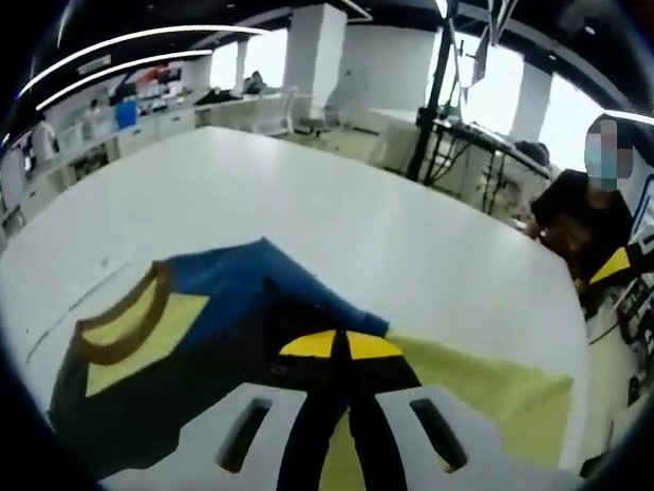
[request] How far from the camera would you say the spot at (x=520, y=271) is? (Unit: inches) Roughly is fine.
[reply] 9 inches.
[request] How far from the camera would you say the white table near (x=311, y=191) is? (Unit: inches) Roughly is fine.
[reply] 13 inches.
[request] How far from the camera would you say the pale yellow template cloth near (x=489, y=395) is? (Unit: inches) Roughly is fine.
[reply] 4 inches.
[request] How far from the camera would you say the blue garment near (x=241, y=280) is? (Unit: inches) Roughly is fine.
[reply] 7 inches.
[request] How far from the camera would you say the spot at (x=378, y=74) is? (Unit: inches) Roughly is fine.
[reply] 134 inches.
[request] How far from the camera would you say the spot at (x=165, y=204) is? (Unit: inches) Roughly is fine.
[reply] 11 inches.
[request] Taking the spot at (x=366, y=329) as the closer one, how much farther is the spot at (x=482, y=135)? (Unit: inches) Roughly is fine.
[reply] 8 inches.
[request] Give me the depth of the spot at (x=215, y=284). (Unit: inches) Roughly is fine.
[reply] 7 inches.
